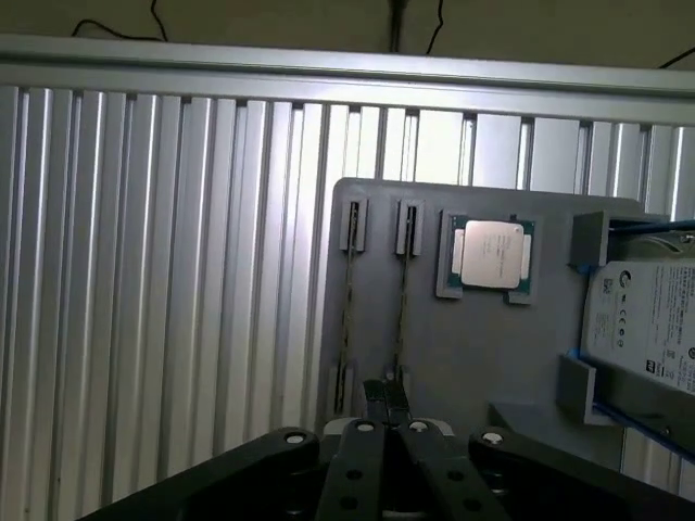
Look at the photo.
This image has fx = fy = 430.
<question>Pixel (628, 315) and pixel (35, 482): which of them is farther from the lens?</question>
<answer>Pixel (35, 482)</answer>
<question>How far does pixel (172, 175) lie from the point of view of this shot?</question>
<answer>Roughly 11.9 inches</answer>
<question>From where this photo was taken, how far away is pixel (614, 429)?</question>
<answer>Roughly 11.2 inches</answer>
<question>Find the distance between pixel (141, 193) and the camera.</question>
<answer>Roughly 12.0 inches</answer>
<question>What depth does the camera see pixel (226, 411) at?</question>
<answer>Roughly 11.9 inches</answer>
<question>Tell me the distance from the viewpoint to pixel (655, 77).</question>
<answer>Roughly 11.3 inches</answer>
